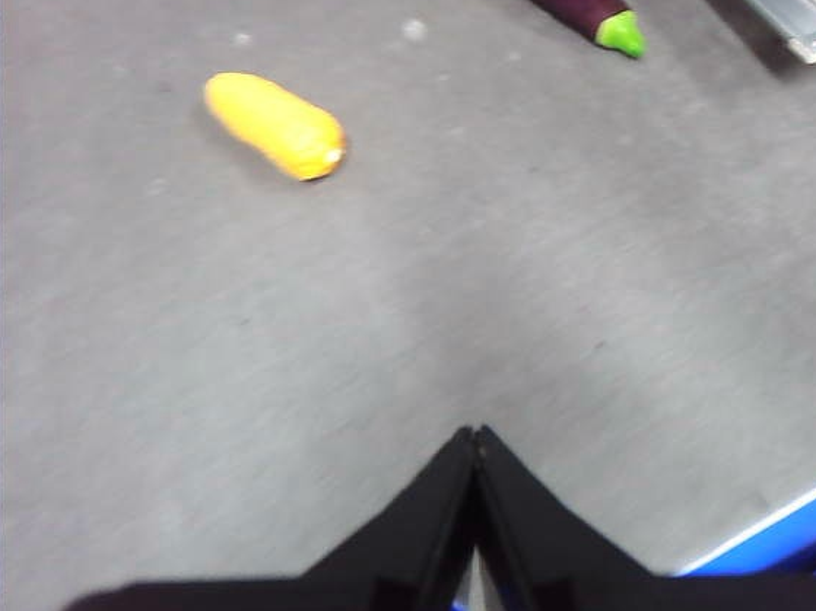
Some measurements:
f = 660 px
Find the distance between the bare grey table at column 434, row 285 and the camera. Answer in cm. About 42.4 cm.
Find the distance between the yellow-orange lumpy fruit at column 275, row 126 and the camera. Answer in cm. About 45.5 cm.
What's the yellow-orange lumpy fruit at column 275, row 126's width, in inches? About 1.9 in.
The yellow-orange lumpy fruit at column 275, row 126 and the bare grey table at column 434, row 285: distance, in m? About 0.159 m.
